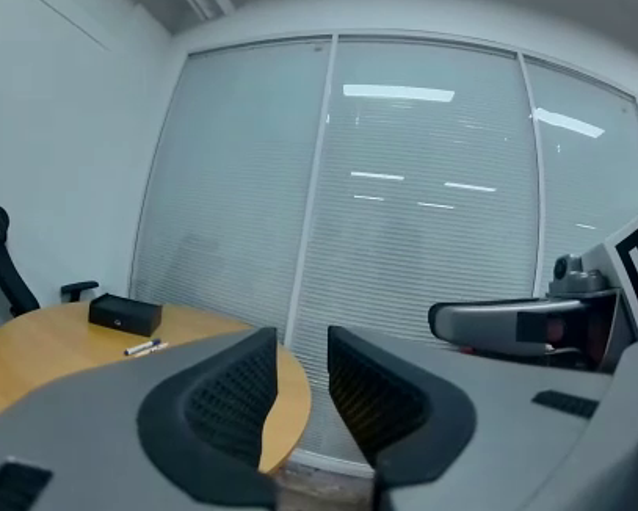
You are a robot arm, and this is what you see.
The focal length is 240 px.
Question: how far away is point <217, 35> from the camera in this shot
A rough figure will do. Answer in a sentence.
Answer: From the viewpoint of this photo, point <217, 35> is 1.2 m away.

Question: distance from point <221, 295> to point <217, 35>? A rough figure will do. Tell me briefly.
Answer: Between point <221, 295> and point <217, 35>, the distance is 1.9 m.

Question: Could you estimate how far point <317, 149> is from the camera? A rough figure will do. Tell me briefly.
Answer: The photo places point <317, 149> at a depth of 1.1 m.

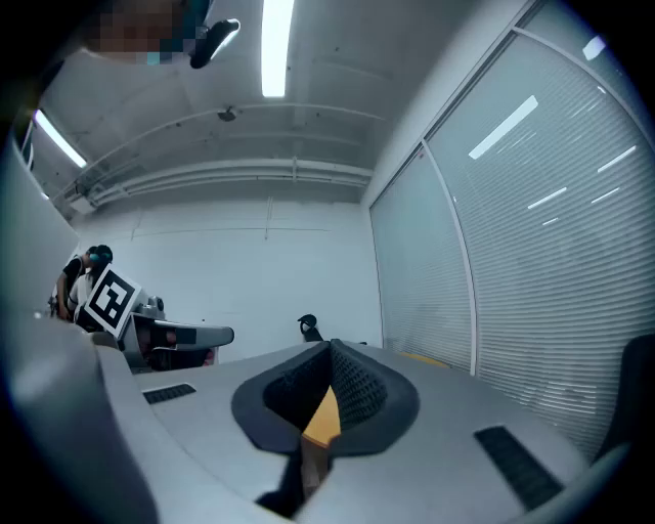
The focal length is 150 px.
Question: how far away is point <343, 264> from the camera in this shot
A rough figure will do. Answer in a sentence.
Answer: From the viewpoint of this photo, point <343, 264> is 2.1 m away.

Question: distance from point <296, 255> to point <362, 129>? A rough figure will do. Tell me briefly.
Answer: Between point <296, 255> and point <362, 129>, the distance is 2.3 m.

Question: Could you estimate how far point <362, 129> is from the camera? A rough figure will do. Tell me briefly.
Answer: The photo places point <362, 129> at a depth of 2.0 m.

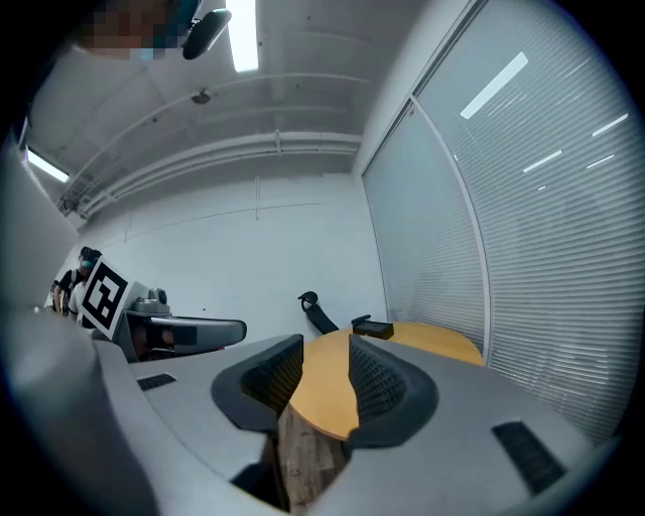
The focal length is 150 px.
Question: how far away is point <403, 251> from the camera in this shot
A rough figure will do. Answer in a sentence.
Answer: From the viewpoint of this photo, point <403, 251> is 1.3 m away.

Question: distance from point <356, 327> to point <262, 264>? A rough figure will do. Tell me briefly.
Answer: Between point <356, 327> and point <262, 264>, the distance is 1.3 m.

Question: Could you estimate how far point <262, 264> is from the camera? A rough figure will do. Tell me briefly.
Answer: The photo places point <262, 264> at a depth of 1.8 m.

